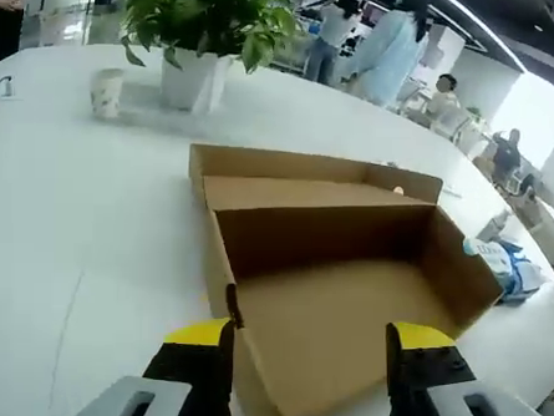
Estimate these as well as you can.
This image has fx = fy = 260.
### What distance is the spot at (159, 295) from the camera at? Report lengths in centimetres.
Its depth is about 21.3 centimetres.

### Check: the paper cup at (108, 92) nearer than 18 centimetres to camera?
nope

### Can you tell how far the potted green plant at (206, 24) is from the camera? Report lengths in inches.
Looks like 13.5 inches.

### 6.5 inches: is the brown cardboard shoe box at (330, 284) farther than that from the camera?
yep

